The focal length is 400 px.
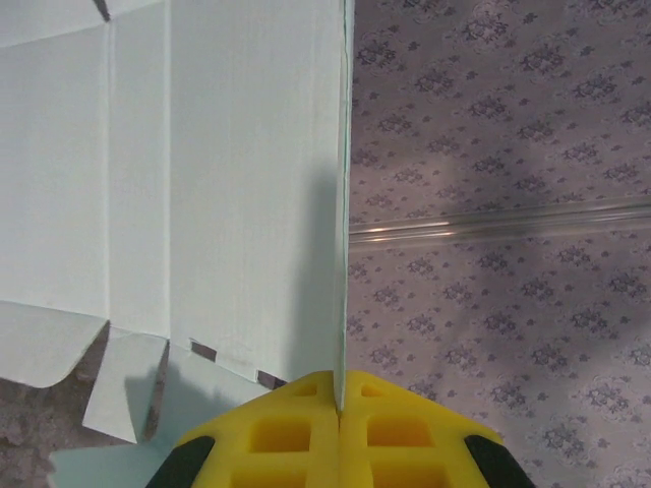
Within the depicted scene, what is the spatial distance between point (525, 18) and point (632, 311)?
45.1 centimetres

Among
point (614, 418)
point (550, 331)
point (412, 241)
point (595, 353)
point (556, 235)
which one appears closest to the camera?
point (614, 418)

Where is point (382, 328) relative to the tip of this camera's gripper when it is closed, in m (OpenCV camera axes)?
(0.094, 0.118, 0.631)

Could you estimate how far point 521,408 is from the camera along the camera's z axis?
1.904 ft

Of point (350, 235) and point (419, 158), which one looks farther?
point (350, 235)

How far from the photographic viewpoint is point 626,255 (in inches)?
25.14

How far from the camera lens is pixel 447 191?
2.332 ft

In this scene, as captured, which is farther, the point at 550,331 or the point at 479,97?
the point at 550,331

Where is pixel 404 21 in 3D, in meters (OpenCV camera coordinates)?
(0.087, -0.262, 0.466)

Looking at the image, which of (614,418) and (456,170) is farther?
(456,170)

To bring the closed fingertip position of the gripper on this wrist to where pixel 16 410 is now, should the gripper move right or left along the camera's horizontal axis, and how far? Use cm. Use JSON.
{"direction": "left", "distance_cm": 23.1}

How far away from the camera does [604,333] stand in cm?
59.2

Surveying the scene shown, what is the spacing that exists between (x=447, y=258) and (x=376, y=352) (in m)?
0.220

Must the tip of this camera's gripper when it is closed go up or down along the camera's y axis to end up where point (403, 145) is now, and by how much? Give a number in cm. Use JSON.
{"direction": "up", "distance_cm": 19.1}

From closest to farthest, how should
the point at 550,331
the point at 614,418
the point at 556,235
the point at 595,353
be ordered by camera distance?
the point at 614,418, the point at 595,353, the point at 550,331, the point at 556,235

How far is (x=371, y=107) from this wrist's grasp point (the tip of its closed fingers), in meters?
0.537

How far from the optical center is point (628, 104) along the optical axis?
20.67 inches

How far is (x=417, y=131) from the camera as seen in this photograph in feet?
1.982

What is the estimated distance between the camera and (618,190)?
66.3cm

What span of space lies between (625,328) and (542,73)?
390 mm

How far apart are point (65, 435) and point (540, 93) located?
0.643 meters

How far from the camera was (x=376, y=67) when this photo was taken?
1.704 ft

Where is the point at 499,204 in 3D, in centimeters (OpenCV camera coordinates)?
(30.9, -7.3, 72.5)

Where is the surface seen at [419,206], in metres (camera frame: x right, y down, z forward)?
(0.169, -0.071, 0.756)

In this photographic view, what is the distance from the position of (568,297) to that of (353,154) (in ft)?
1.372

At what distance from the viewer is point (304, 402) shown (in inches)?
2.96

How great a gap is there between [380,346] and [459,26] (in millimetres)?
502
